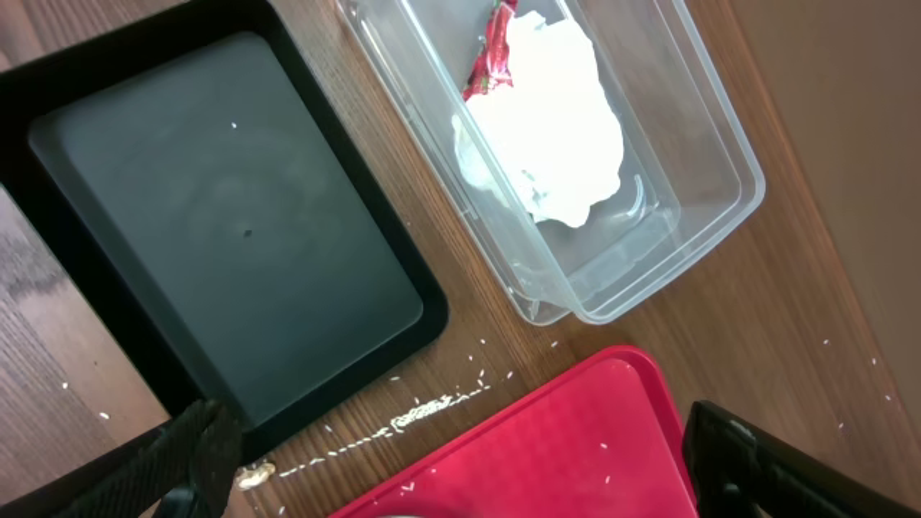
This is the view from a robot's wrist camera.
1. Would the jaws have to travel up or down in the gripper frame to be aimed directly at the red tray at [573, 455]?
down
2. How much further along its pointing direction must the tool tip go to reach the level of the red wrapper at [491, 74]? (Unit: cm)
31.7cm
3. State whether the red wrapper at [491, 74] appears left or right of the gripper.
right
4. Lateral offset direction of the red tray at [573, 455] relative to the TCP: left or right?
right
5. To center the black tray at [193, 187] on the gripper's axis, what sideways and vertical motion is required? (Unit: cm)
18.5cm left, then 2.4cm down
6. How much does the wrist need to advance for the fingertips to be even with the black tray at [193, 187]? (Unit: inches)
9.4in
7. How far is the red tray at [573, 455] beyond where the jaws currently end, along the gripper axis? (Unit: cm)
21.9cm
